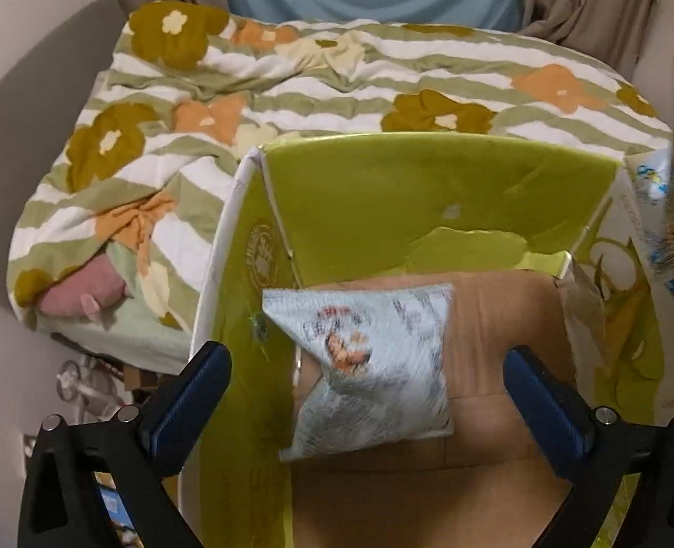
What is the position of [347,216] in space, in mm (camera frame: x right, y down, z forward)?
(7, -37, 209)

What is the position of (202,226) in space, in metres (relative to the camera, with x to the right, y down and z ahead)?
(-0.211, -0.070, 0.473)

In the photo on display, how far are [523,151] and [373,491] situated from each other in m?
0.243

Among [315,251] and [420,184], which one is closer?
[420,184]

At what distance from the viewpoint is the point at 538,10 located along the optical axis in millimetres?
696

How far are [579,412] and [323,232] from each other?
18.5 centimetres

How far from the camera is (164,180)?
1.732ft

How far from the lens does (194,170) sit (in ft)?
1.699

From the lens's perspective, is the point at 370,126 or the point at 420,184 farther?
the point at 370,126

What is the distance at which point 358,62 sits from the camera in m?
0.684

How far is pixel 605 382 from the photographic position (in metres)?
0.161

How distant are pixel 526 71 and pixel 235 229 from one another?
2.944ft

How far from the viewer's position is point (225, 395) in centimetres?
13.3

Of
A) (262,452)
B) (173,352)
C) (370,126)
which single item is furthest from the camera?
(370,126)

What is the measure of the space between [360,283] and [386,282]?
0.067 ft

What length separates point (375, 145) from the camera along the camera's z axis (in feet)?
0.555

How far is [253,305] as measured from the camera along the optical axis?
0.555 feet

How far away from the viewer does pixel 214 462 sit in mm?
114

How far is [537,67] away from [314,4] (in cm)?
87.9

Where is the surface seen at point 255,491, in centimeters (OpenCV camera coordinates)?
(-4.8, 12.0, 14.5)

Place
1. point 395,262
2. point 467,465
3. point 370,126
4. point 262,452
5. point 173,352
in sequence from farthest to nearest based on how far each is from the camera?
point 370,126, point 173,352, point 395,262, point 467,465, point 262,452

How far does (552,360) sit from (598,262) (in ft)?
0.276

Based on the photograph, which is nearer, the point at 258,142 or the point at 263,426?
the point at 263,426
